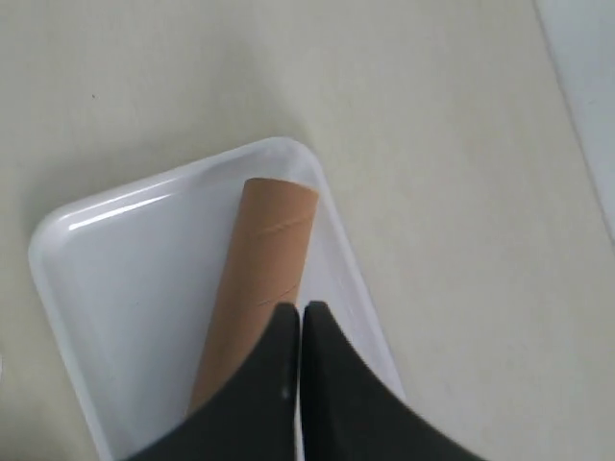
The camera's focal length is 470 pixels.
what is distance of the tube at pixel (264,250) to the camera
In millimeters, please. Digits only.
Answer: 282
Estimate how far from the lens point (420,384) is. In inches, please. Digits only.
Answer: 13.8
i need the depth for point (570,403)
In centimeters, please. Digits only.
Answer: 37.9
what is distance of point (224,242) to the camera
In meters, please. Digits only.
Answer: 0.327
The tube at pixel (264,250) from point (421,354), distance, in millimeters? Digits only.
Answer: 156
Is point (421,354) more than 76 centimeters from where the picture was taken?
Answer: No
